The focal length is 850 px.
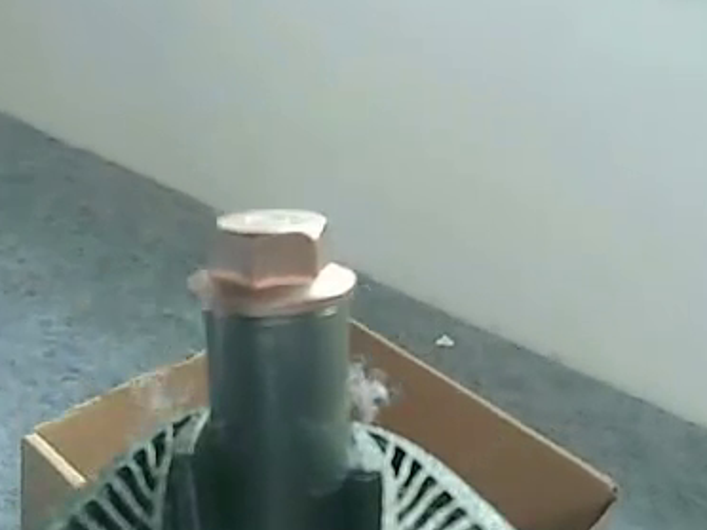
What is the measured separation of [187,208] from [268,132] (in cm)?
7.9

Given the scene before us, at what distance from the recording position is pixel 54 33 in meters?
0.59

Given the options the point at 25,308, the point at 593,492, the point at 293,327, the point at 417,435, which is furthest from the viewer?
the point at 25,308

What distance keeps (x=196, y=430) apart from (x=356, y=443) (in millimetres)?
21

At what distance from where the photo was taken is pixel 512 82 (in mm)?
448

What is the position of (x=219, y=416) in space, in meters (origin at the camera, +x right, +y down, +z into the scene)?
(-0.017, 0.019, 0.107)

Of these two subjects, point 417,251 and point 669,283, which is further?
point 417,251

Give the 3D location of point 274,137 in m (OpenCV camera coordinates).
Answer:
(-0.049, -0.079, 0.528)

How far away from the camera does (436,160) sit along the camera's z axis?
48.2cm

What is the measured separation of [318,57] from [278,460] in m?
0.42

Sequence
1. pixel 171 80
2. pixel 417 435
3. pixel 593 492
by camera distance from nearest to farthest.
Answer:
1. pixel 593 492
2. pixel 417 435
3. pixel 171 80

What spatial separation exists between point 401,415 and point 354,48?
221mm

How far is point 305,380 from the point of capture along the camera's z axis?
10.2 cm

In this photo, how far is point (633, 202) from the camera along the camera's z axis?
0.44 m

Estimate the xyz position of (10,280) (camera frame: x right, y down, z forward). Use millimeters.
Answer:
(-180, 8, 446)

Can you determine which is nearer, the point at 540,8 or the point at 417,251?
the point at 540,8

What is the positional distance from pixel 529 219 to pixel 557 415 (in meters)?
0.10

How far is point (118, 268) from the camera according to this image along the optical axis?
1.564 feet

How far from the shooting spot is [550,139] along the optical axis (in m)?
0.45

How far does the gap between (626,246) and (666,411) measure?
0.09m

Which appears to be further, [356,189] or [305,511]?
[356,189]

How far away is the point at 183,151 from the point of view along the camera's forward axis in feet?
1.86

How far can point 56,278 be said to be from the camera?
1.498 ft
